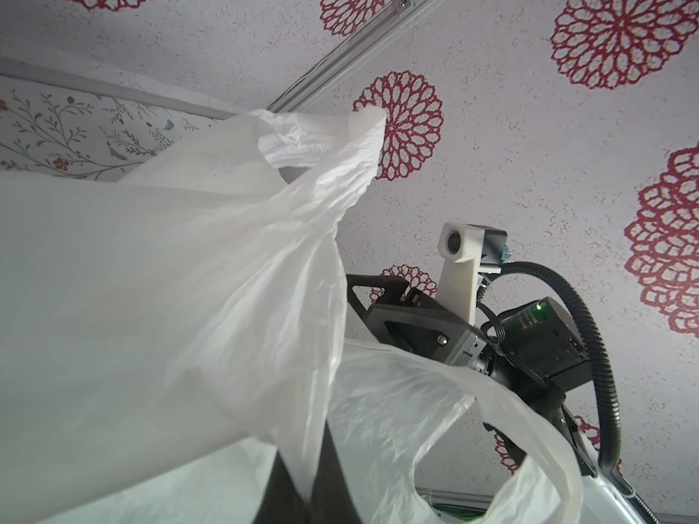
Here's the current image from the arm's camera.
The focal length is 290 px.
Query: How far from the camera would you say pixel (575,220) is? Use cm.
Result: The depth is 58.7 centimeters.
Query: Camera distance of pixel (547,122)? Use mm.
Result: Roughly 572 millimeters from the viewpoint.
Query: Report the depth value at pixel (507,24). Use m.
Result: Somewhere near 0.561 meters.
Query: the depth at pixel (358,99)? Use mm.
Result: Depth: 678 millimeters.
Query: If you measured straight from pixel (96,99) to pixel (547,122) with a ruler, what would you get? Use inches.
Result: Straight line: 28.5 inches.
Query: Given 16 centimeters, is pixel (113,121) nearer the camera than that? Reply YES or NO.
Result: NO.
